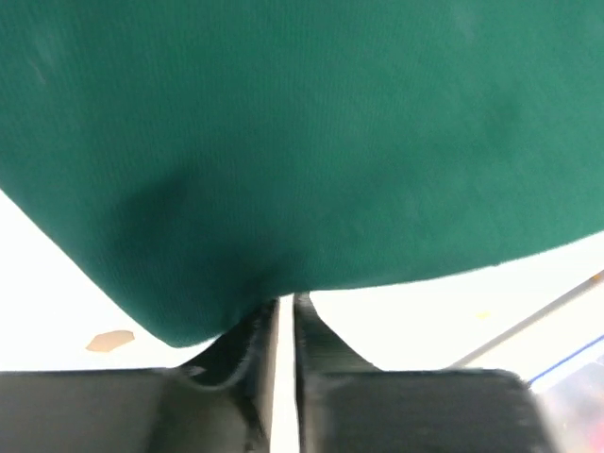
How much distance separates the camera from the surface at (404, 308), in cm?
20.0 cm
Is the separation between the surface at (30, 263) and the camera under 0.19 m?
yep
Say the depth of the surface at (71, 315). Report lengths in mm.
134 mm
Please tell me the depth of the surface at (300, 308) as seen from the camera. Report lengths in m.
0.116 m
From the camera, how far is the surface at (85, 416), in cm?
3.1 cm
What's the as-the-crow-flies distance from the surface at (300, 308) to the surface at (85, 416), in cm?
8.7 cm
